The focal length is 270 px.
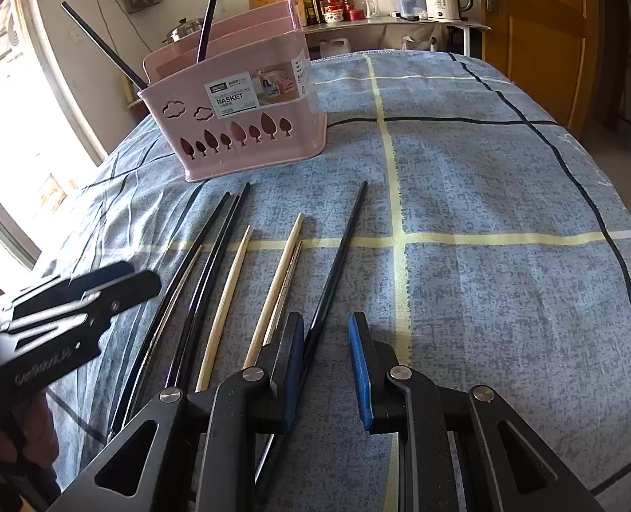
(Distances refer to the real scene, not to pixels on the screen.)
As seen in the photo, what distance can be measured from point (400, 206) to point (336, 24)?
1282mm

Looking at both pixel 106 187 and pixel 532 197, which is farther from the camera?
pixel 106 187

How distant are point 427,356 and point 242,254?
0.401 ft

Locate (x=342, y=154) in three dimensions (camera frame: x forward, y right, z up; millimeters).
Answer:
(210, 21, 82)

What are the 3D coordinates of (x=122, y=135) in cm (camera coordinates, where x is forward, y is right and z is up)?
(112.3, -107.7, 66.1)

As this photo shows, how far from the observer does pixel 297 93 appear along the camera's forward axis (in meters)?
0.182

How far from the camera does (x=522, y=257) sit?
122 mm

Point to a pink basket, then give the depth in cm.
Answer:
(242,124), 20.3 cm

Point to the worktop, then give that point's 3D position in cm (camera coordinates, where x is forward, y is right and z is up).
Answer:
(481,186), at (15.7, 11.2, 4.7)

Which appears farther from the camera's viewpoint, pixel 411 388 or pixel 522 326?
pixel 522 326

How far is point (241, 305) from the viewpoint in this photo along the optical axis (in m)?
0.148

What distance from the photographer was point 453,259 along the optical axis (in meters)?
0.133

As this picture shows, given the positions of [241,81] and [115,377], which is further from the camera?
[241,81]

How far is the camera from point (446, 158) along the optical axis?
7.08 inches

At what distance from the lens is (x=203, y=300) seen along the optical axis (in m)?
0.153

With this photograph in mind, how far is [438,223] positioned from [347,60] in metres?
0.415

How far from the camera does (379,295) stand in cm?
13.2

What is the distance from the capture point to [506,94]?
0.240 metres

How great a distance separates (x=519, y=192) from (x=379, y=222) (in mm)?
107
